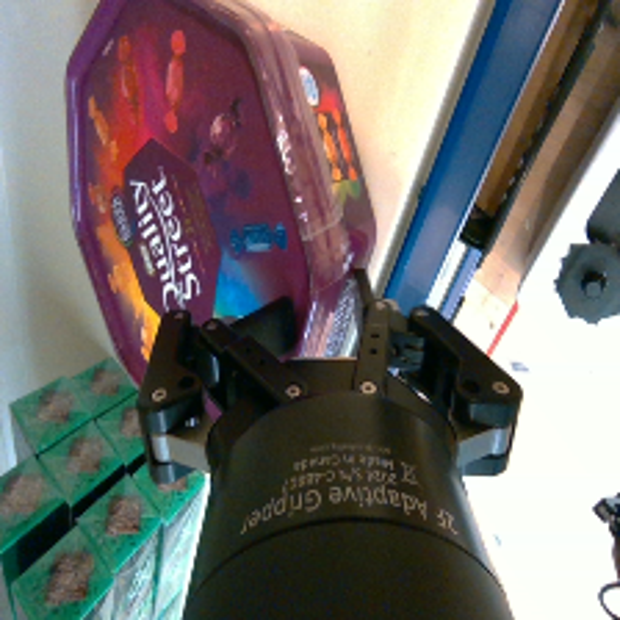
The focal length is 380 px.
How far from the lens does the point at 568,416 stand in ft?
2.88

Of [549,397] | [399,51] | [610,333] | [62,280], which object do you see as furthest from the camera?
[549,397]

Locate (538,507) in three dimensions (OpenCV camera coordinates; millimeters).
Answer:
(604, 393, 975)

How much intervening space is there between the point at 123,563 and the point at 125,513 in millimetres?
30

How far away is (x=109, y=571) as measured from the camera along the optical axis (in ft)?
0.90

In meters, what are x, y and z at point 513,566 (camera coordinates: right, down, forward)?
(0.587, 0.552, 1.060)

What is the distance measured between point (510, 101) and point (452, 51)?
39mm

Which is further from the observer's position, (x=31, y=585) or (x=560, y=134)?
(x=560, y=134)

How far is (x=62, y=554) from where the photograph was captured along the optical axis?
0.27 metres

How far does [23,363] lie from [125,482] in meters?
0.40

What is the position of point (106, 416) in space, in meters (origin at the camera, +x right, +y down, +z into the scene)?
(-0.183, 0.076, 0.344)

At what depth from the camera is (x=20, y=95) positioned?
14.78 inches

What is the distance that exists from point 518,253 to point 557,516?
1.732ft

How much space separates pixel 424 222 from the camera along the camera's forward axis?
0.19 meters

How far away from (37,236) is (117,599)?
0.32 metres

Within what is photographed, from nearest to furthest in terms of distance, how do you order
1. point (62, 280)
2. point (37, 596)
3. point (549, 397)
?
point (37, 596)
point (62, 280)
point (549, 397)

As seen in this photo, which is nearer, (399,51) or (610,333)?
(399,51)

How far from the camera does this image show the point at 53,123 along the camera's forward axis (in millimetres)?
350

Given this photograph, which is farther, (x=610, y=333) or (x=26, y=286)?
(x=610, y=333)

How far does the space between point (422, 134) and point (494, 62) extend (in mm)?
36

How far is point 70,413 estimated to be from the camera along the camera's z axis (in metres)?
0.33

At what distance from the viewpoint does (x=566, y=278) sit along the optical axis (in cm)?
68.3

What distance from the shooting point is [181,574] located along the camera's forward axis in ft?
1.31
